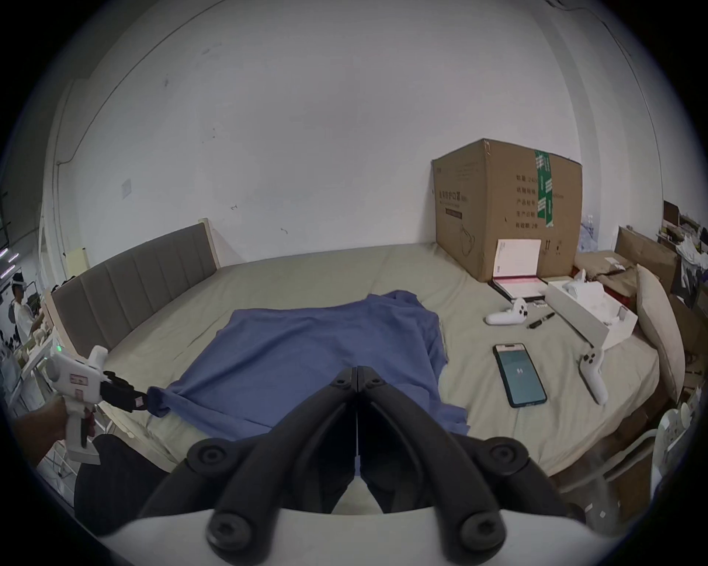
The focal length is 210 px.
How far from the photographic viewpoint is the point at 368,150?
3.328 ft

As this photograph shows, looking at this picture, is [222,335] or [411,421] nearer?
[411,421]

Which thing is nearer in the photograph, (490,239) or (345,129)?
(490,239)

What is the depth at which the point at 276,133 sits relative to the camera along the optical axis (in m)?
0.979

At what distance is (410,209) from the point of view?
1.138m

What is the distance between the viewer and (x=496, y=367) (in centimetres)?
32.9

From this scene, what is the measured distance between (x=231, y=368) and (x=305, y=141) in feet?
3.861

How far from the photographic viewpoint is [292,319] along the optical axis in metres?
0.559

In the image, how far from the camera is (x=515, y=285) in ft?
1.905

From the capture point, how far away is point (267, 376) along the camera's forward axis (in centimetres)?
38.7

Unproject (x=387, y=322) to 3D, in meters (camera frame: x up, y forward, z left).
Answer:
(-0.094, 0.489, -0.081)

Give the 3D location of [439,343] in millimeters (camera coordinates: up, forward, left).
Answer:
(-129, 417, -185)

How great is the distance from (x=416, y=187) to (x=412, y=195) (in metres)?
0.055

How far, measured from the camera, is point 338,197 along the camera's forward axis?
1134 mm

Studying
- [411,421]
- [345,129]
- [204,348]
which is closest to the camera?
[411,421]

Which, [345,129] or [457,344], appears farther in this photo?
[345,129]

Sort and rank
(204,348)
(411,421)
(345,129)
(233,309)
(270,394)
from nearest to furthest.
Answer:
1. (411,421)
2. (270,394)
3. (204,348)
4. (233,309)
5. (345,129)

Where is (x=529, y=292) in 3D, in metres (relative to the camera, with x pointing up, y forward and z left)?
(-0.029, 0.524, -0.570)

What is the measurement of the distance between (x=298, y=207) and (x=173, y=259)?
0.815m

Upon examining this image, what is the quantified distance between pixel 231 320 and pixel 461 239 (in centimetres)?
92.5

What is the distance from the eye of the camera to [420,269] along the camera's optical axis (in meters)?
0.810

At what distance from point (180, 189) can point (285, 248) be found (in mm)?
1023

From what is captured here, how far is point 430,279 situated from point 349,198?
0.695 metres
